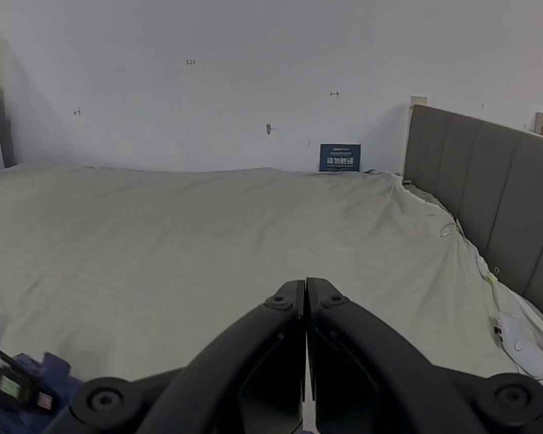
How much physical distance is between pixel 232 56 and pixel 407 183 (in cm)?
85.7

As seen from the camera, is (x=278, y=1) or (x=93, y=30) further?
(x=93, y=30)

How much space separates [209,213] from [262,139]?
49.6cm

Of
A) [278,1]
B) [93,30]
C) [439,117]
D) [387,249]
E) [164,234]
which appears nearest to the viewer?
[387,249]

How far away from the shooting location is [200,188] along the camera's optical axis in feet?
3.31

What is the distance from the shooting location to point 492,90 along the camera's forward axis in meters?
0.99

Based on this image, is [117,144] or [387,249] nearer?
[387,249]

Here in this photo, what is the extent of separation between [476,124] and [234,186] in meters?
0.80

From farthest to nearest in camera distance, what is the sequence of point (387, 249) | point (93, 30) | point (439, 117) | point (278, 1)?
1. point (93, 30)
2. point (278, 1)
3. point (439, 117)
4. point (387, 249)

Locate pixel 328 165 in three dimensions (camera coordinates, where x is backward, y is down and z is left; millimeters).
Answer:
(-1214, -219, -246)

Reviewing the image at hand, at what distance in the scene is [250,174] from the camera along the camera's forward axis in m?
1.15

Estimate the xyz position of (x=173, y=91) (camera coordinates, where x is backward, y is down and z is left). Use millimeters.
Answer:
(-1112, -517, 436)

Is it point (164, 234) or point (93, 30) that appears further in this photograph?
point (93, 30)

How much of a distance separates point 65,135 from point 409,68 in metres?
1.71

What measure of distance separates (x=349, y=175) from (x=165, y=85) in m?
0.88

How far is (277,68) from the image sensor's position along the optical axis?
1047mm

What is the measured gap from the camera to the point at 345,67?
102.4 centimetres

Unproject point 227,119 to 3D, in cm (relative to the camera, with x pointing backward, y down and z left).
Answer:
(-115.3, -40.2, 19.1)

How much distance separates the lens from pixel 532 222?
0.38 meters

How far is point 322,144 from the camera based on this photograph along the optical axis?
117.6 centimetres

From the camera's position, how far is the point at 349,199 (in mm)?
873

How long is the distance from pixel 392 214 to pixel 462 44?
91.4 cm

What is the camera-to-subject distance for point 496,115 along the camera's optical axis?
3.427 ft
